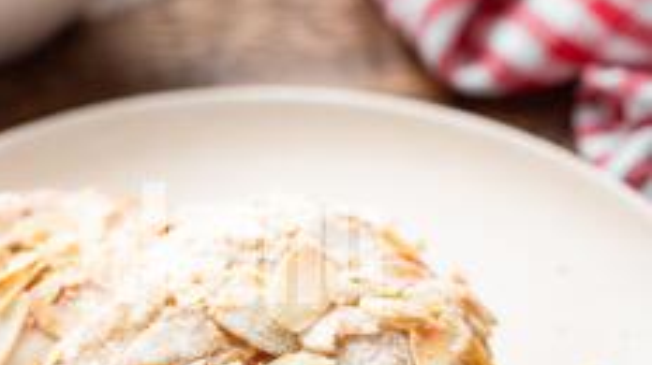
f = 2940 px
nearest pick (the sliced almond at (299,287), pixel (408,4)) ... the sliced almond at (299,287)
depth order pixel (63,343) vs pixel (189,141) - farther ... pixel (189,141)
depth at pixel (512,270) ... 64.7 centimeters
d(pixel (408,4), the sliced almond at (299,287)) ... 16.7 centimeters
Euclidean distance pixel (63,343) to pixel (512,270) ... 11.6 centimeters
